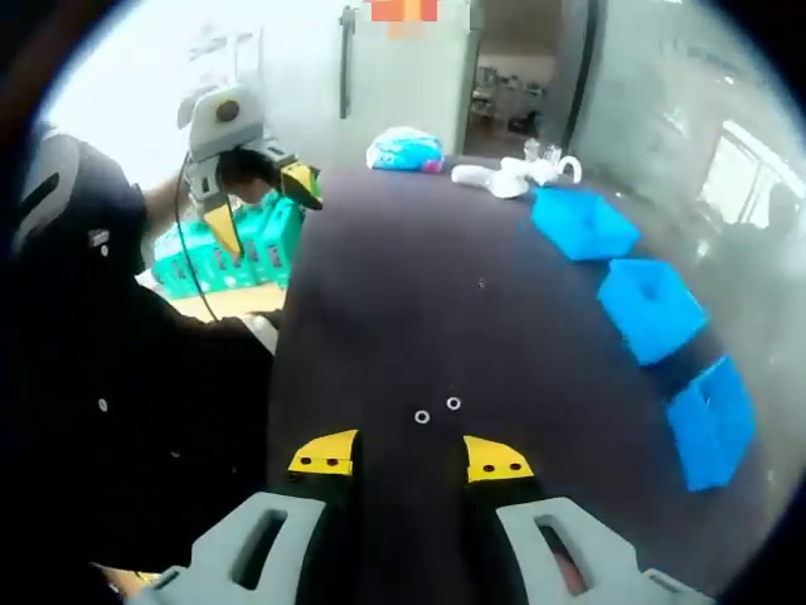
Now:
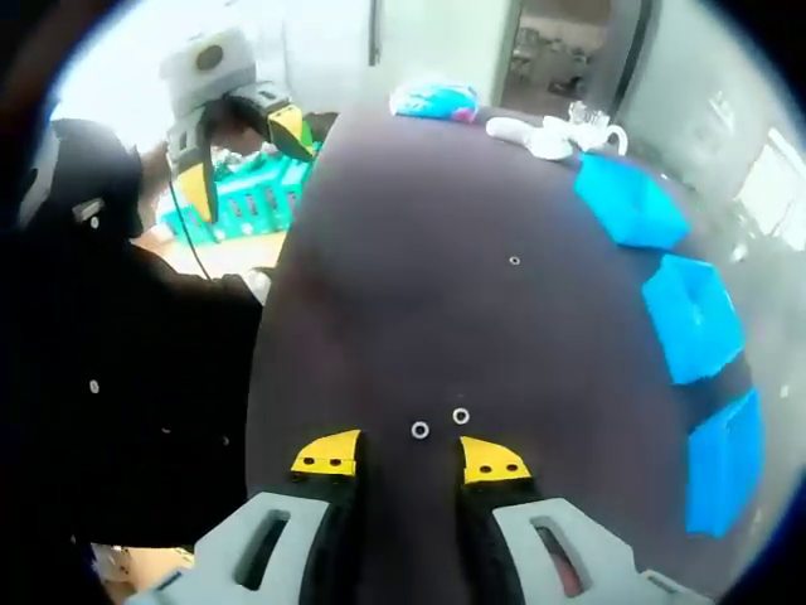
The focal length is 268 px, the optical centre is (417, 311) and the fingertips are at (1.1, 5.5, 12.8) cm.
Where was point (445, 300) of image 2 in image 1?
[429, 318]
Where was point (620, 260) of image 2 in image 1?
[577, 274]
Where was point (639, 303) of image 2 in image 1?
[598, 306]
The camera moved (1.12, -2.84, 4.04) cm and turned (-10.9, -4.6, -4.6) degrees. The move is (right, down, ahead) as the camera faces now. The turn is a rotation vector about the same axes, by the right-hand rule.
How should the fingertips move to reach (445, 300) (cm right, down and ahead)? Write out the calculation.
Same point in image 1: (429, 318)
Lens distortion: small
Corrected for the turn = (429, 318) rotated by (10.9, 4.6, 4.6) degrees = (452, 268)
Shift in y = 268 − 300 = -32 px
Pixels from centre = 268 − 311 = -43 px
Depth = (focal length × move down − pixels from centre × move ahead) ÷ shift = (268 × (-2.84) − (-43) × 4.04) ÷ (-32) = (-761.12 − (-173.72)) ÷ (-32) = -587.4 ÷ (-32) = 18.4 cm
Right of the camera = (x − centre x) × depth ÷ focal length = (445 − 417) × 18.4 ÷ 268 = 1.9 cm
Down from the camera = (y − centre y) × depth ÷ focal length = (300 − 311) × 18.4 ÷ 268 = -0.8 cm
From the fingertips = (right, down, depth) − fingertips = (1.9, -0.8, 18.4) − (1.1, 5.5, 12.8) = (0.8, -6.3, 5.6) cm
Between the fingers? no
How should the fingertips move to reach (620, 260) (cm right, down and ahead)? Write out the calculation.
Same point in image 1: (577, 274)
Lens distortion: too large to triangulate
Depth by eye ≈ 22.5 cm
Right of the camera ≈ 22.0 cm
Down from the camera ≈ -5.6 cm
From the fingertips = (right, down, depth) − fingertips = (22.0, -5.6, 22.5) − (1.1, 5.5, 12.8) = (20.9, -11.1, 9.7) cm
Between the fingers? no
